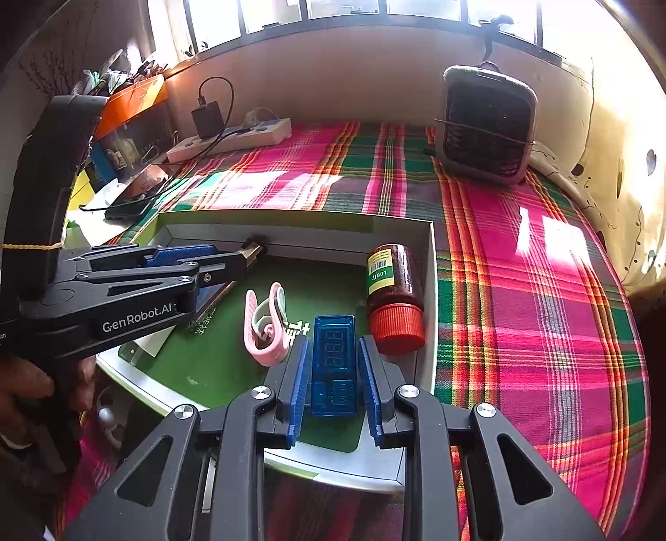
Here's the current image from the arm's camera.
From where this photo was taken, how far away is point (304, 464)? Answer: 10.2 centimeters
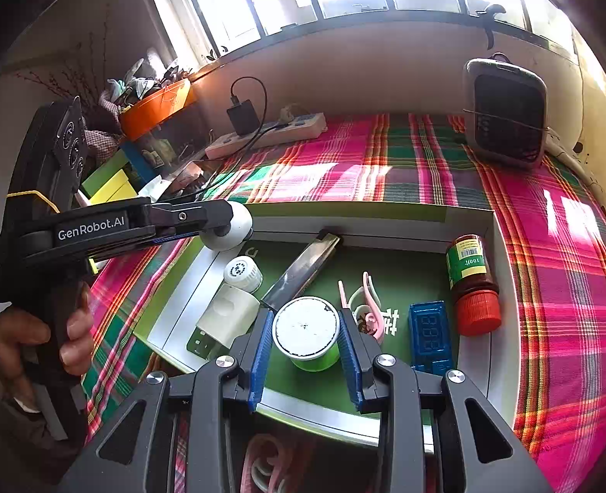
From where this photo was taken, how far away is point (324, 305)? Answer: 11.4 centimeters
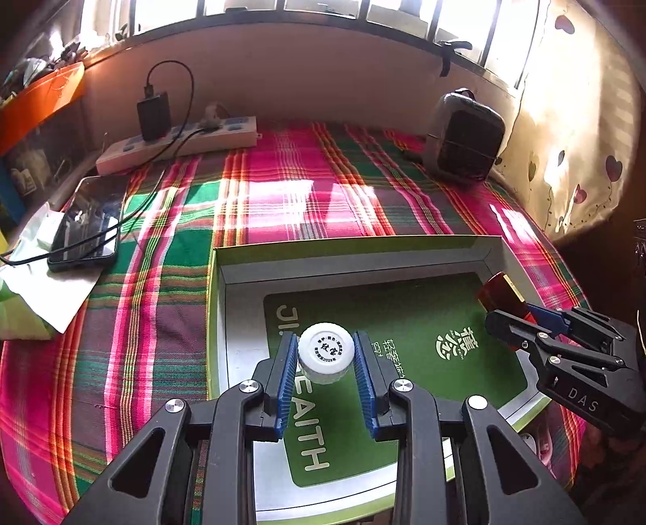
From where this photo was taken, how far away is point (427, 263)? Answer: 18.8 centimeters
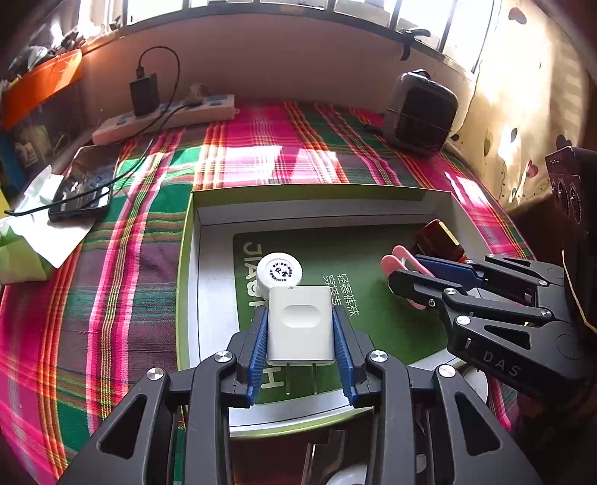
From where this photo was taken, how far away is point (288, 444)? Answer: 9.2 centimeters
